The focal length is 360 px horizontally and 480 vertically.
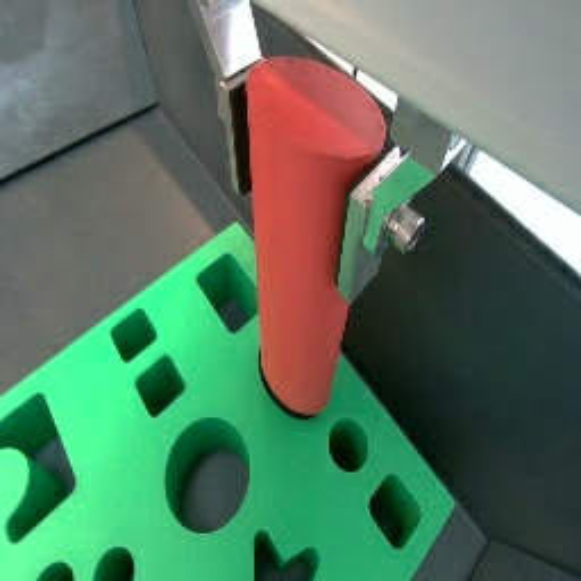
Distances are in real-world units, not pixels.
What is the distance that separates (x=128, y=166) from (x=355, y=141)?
35.9cm

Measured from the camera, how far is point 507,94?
62 millimetres

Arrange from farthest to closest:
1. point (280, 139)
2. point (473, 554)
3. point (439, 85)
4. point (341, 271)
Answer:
point (473, 554)
point (341, 271)
point (280, 139)
point (439, 85)

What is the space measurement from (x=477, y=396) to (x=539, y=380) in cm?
3.9

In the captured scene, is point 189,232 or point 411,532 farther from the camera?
point 189,232

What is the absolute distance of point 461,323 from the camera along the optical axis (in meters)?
0.231

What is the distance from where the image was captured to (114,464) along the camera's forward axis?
0.220m

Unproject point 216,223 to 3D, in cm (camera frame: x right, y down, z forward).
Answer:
(-7.1, -5.4, 37.8)

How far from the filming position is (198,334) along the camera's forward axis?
26.3 cm

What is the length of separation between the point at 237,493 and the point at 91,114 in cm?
37.1

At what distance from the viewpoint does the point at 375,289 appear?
0.907ft

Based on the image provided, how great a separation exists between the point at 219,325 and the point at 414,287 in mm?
144

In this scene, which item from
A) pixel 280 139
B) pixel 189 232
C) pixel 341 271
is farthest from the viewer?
pixel 189 232

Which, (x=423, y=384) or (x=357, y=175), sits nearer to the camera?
(x=357, y=175)

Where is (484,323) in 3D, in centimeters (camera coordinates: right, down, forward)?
(12.5, 1.5, 21.9)

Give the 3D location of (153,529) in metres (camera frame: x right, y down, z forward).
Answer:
(-0.076, 0.105, 0.206)

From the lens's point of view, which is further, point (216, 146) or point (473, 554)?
point (216, 146)

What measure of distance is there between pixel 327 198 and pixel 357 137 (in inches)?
0.74

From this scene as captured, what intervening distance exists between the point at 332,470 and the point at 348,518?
0.022 metres

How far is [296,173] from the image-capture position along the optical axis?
0.122m

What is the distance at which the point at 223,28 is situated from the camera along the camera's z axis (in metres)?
0.132

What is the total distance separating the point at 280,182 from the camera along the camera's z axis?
12.8 centimetres

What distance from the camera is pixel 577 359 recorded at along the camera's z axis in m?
0.187
